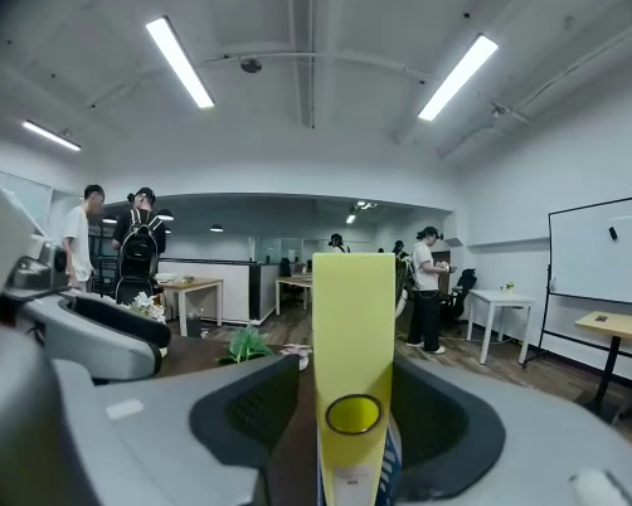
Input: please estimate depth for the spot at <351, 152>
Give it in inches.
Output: 113.9 inches
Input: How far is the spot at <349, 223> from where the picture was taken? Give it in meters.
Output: 5.510 meters
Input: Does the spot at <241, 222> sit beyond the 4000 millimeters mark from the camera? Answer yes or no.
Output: yes
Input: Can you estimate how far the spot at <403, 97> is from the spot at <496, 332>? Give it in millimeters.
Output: 3740 millimeters
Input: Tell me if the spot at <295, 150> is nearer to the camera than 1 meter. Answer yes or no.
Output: no
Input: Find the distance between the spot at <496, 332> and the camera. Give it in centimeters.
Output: 195.4 centimeters
